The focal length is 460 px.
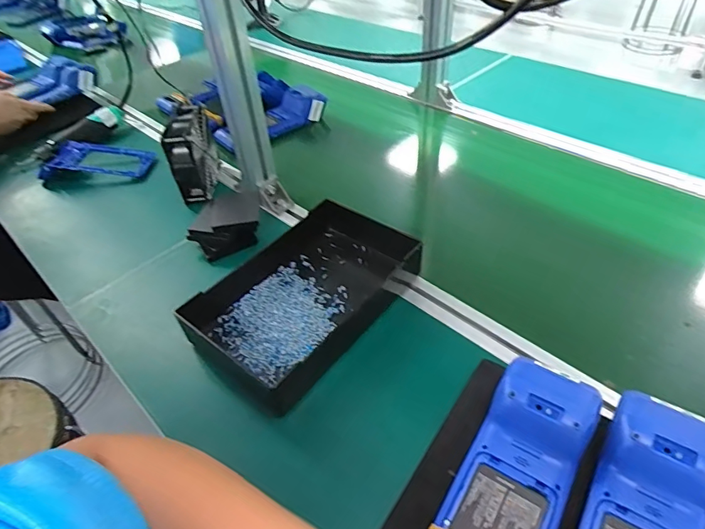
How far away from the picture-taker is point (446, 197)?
112.0cm

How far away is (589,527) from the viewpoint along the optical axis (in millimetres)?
352

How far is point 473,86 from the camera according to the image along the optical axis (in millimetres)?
1000

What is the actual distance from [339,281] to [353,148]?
51.6 cm

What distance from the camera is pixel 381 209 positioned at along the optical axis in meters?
1.134

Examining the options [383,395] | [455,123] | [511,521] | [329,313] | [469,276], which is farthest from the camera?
[469,276]

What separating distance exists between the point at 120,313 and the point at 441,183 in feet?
2.502

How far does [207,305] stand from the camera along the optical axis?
0.534 m

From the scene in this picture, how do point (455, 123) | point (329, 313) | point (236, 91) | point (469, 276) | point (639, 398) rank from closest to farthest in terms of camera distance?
point (639, 398) → point (329, 313) → point (236, 91) → point (455, 123) → point (469, 276)

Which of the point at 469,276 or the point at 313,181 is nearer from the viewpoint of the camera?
the point at 313,181

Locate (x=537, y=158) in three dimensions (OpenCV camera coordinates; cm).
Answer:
(43.5, -24.9, 108.8)

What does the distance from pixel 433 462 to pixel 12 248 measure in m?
0.906

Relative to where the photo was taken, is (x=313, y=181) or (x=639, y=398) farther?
(x=313, y=181)

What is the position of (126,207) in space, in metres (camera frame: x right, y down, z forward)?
(-0.398, -0.100, 0.814)

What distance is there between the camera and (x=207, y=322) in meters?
0.543

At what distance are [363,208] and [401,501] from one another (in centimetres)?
80.7

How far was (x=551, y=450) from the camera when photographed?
384mm

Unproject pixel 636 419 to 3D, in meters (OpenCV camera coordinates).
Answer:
(0.233, 0.127, 0.379)

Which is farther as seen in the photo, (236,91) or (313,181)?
(313,181)

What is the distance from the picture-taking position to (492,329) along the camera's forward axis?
2.031 feet

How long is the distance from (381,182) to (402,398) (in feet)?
2.282

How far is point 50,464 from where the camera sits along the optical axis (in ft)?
0.997

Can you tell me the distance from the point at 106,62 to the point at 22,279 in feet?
2.873
